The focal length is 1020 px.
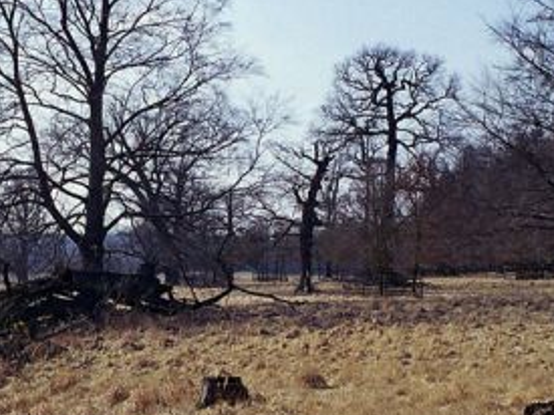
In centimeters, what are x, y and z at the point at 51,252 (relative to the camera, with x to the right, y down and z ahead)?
(-562, 113, 2501)

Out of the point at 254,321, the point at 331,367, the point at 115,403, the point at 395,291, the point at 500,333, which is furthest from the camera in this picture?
the point at 395,291

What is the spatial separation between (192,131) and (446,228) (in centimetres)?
1159

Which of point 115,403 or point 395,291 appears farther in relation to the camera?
point 395,291

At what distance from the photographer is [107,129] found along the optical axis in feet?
85.8

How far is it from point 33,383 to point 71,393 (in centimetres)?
137

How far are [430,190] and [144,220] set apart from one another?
12.3 meters

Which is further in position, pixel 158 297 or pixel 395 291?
pixel 395 291

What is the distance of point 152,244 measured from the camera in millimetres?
26023

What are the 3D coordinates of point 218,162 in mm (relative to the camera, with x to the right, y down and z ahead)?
(-1509, -1165, 26303)

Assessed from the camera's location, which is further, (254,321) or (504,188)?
(504,188)

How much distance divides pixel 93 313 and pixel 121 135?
799cm

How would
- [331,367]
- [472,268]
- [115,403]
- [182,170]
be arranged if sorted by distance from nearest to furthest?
[115,403]
[331,367]
[182,170]
[472,268]

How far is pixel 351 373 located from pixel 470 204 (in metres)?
23.6

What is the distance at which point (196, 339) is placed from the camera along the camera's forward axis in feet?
53.5

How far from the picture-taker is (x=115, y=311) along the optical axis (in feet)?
64.3

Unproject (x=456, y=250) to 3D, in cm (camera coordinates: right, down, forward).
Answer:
(595, 147, 3521)

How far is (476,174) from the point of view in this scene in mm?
36489

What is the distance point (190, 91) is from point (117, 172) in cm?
286

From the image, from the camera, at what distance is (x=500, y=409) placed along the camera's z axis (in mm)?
7824

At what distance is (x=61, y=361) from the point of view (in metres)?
14.9

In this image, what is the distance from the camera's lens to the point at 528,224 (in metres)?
33.9

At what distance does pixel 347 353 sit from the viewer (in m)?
13.4
